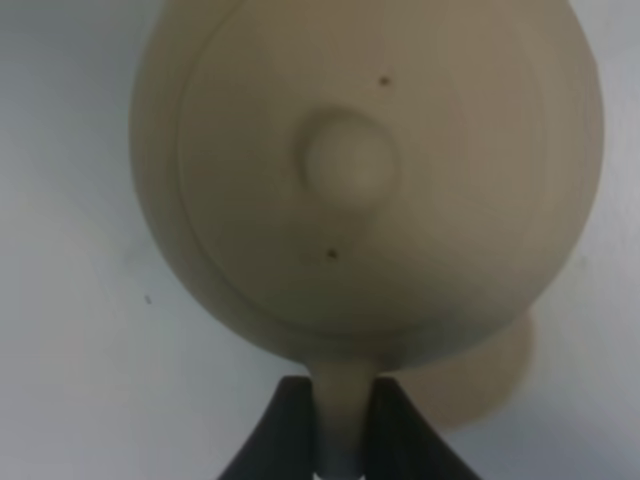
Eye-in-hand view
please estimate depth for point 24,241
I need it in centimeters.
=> ~29.8 centimeters.
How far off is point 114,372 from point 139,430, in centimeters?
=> ~3.6 centimeters.
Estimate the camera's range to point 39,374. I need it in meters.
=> ~0.312 meters.
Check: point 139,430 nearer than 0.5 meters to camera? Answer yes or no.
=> Yes.
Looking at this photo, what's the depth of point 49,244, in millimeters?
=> ~297 millimeters.
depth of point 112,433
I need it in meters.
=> ~0.317 meters.
